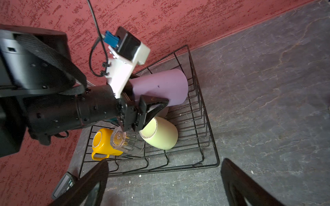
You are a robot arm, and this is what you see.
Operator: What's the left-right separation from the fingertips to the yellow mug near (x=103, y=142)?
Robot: left 19.9 cm
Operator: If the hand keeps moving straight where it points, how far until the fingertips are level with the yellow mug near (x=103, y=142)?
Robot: approximately 22.0 cm
